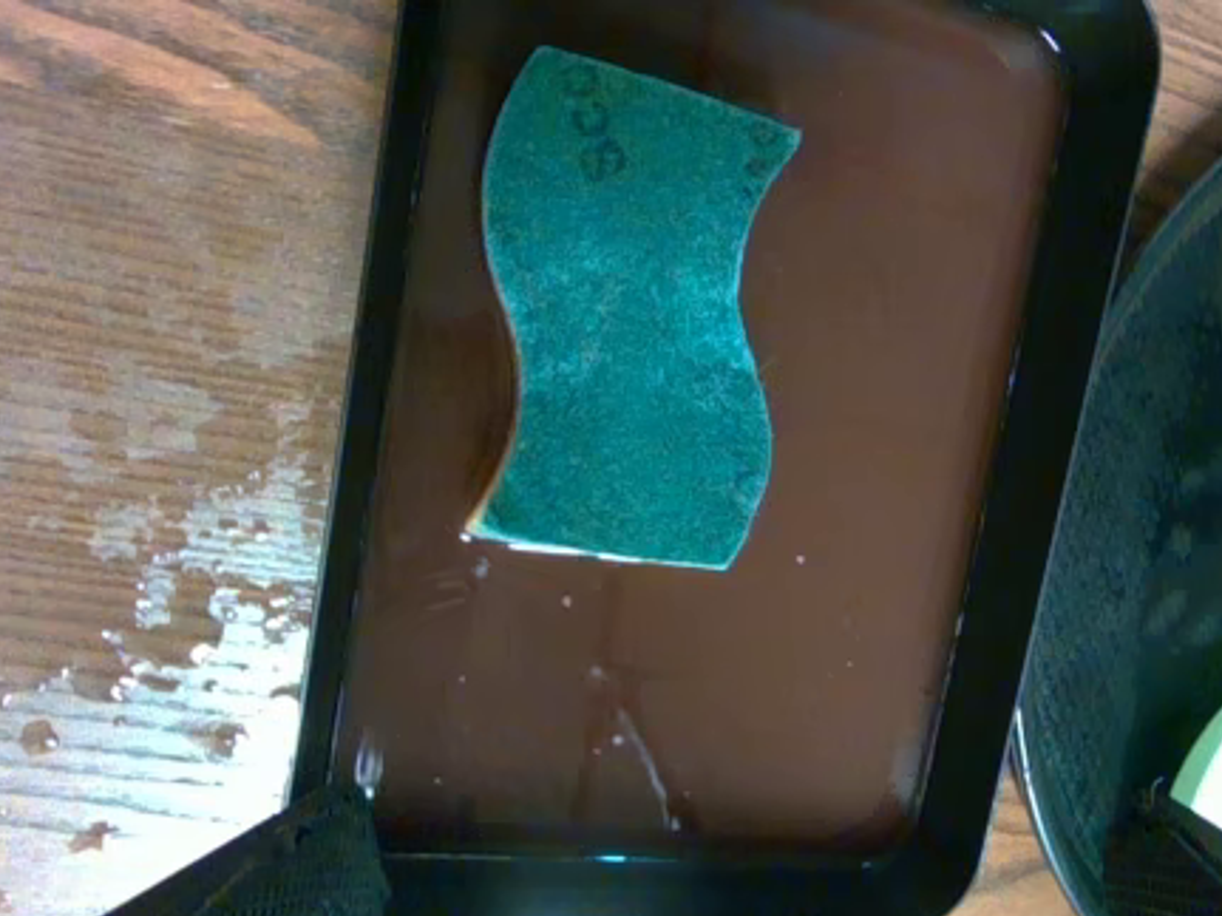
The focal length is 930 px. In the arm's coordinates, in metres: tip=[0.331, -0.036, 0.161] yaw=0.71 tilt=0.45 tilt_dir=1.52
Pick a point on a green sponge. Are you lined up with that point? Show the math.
Green sponge: at (633, 168)
Going straight down, the gripper lands at: (550, 557)
Offset right in the image ≈ 0.018 m
Offset up in the image ≈ 0.096 m
Image right, in the arm's axes = (cos(yaw), sin(yaw)) = (cos(0.71), sin(0.71)) = (0.758, 0.652)
Image up, in the arm's axes = (-sin(yaw), cos(yaw)) = (-0.652, 0.758)
Move = offset right × image right + offset up × image up = 0.018 × (0.758, 0.652) + 0.096 × (-0.652, 0.758) = (-0.049, 0.085) m
New position = tip + move = (0.331, -0.036) + (-0.049, 0.085) = (0.282, 0.049) m
Distance to move = √((-0.049)² + 0.085²) = 0.098 m
Lined up (within 0.02 m)? 0.098 ≥ 0.02, so no
